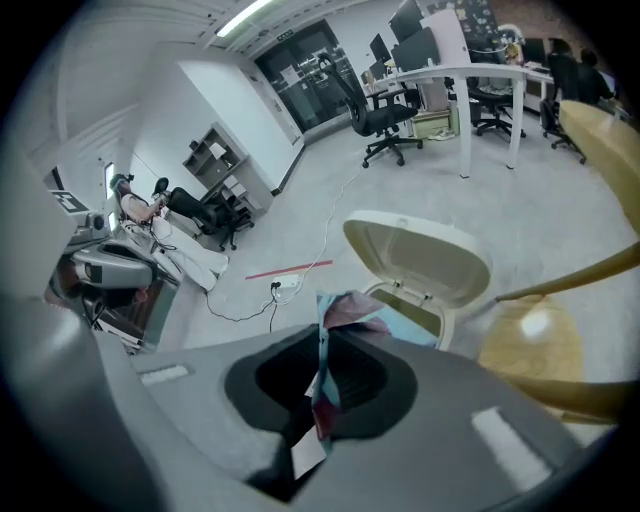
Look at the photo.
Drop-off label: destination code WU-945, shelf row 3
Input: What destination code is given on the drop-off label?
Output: WU-945
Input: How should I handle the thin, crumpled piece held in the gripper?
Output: Hold it gently and keep it steady so that it doesn't tear or slip out.
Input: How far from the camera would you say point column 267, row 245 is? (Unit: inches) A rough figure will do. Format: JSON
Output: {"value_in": 57}
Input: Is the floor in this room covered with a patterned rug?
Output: No, the floor is plain, smooth and grey.
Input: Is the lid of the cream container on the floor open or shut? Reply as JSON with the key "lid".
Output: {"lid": "open"}
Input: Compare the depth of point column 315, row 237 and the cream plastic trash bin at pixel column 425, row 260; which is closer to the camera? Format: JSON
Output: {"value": "cream plastic trash bin at pixel column 425, row 260"}
